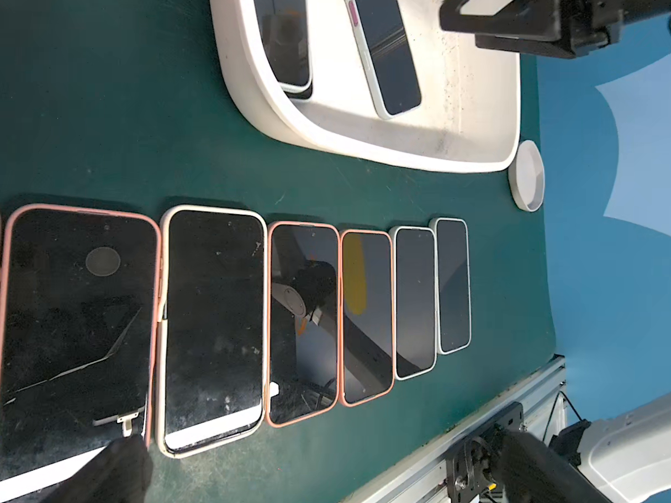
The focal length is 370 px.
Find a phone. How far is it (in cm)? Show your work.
Pixel: (214, 319)
Opposite edges: (161, 331), (266, 333)
Apparent span = sqrt((266 - 161)^2 + (333 - 331)^2) = 105 px
Real span: about 7.4 cm
Distance from the camera = focal length * real span / apparent span = 370 * 7.4 / 105 = 26.1 cm
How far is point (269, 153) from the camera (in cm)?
29.4
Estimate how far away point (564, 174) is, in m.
0.66
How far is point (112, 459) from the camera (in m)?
0.08
